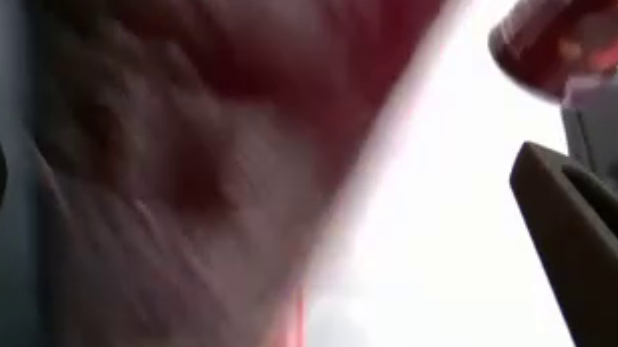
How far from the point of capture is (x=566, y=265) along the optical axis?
115 millimetres

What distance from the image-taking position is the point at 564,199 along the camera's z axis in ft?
0.38

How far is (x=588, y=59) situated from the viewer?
0.38 meters

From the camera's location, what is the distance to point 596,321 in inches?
4.16

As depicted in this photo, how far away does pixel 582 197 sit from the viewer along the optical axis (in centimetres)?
11.8

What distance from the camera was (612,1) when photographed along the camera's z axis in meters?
0.35

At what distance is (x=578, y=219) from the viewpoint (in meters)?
0.11
